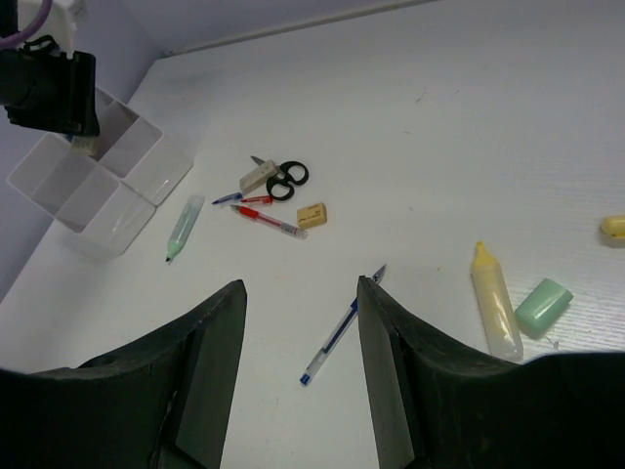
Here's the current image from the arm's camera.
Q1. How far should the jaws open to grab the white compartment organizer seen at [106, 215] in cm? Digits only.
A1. 9.5

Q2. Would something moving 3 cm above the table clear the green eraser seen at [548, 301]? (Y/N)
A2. Y

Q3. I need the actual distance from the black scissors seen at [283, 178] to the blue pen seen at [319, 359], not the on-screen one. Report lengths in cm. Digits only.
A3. 23.7

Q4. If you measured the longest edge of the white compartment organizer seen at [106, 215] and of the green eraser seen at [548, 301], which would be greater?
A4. white compartment organizer

